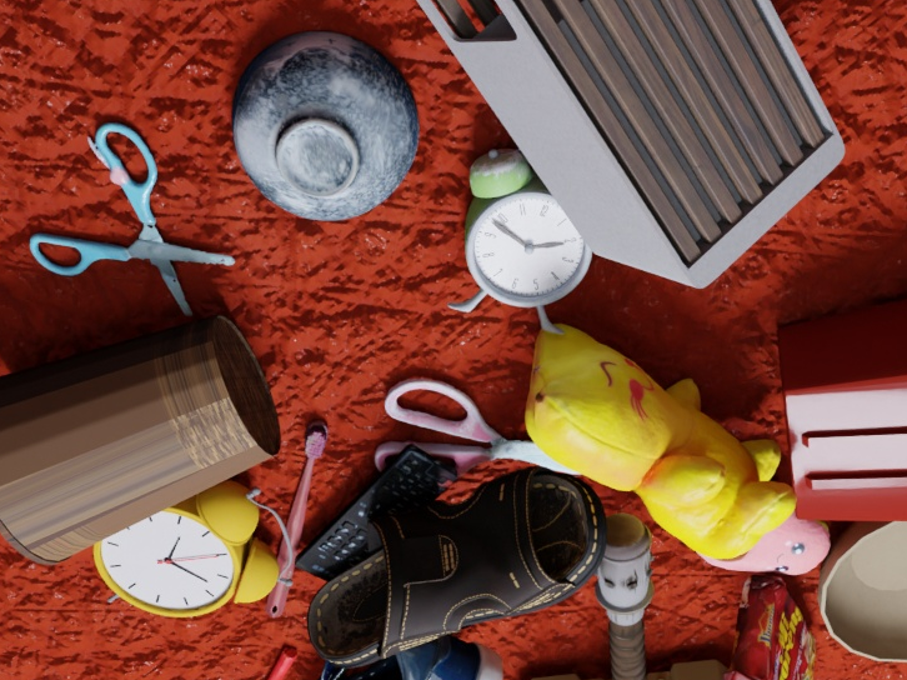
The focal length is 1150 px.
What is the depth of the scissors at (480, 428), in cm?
83.1
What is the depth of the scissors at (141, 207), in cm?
74.0
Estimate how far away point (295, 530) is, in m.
0.868
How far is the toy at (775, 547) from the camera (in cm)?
86.3
